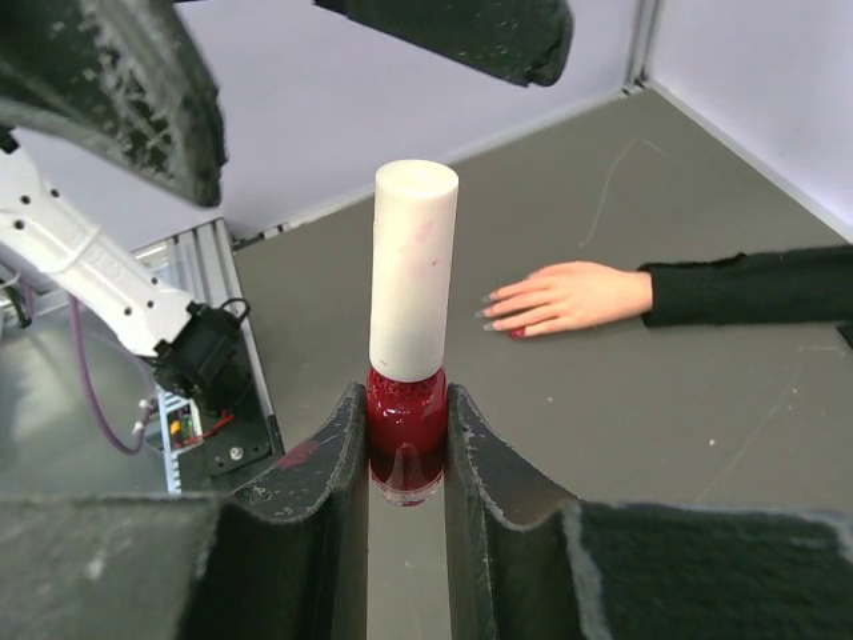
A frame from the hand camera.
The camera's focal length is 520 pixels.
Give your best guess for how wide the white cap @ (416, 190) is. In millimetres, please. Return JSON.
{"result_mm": 15}
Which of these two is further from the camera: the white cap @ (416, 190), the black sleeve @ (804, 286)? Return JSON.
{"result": "black sleeve"}
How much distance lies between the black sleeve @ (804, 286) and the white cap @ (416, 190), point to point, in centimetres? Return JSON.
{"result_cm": 61.2}
